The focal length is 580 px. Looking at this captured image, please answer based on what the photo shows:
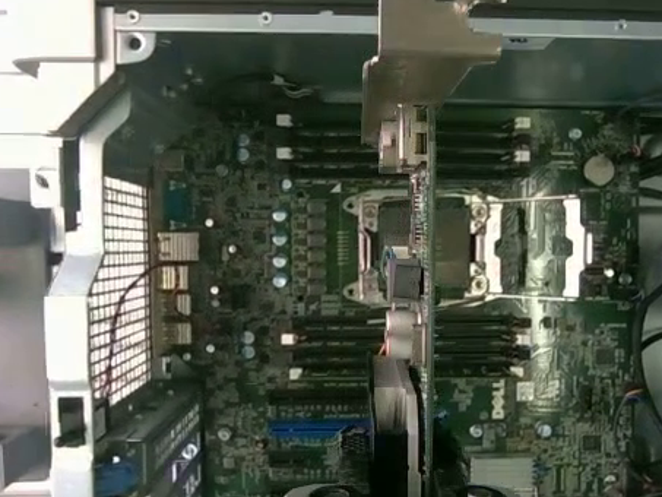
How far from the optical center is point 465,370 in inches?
14.25

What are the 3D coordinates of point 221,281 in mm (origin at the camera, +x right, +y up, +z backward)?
(-69, -21, -373)

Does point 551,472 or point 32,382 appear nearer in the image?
point 551,472

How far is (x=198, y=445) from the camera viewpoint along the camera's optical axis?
1.190 ft

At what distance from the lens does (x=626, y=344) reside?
14.42 inches

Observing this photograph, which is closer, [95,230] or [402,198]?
[95,230]

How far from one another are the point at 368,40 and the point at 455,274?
17.7 cm

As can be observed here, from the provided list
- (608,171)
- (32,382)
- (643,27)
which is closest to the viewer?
(643,27)

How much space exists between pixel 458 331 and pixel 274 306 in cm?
12.0

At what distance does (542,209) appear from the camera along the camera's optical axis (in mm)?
364

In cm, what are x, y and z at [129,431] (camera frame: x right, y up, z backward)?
(-9.6, -8.8, -27.7)

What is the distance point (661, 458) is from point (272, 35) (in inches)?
14.00

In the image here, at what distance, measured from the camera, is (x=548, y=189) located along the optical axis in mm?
366

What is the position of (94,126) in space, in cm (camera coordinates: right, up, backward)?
(-9.5, 4.9, -24.0)

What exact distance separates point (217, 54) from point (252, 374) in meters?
0.198

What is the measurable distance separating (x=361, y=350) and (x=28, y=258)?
229 mm

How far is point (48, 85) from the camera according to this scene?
0.229 metres

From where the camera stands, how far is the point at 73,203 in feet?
0.799

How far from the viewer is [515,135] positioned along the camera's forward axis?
35.9 cm

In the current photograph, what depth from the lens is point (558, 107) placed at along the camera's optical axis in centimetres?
36.3

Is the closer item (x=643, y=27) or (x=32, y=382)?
(x=643, y=27)

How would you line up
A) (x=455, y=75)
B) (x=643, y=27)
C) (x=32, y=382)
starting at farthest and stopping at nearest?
(x=32, y=382) → (x=643, y=27) → (x=455, y=75)
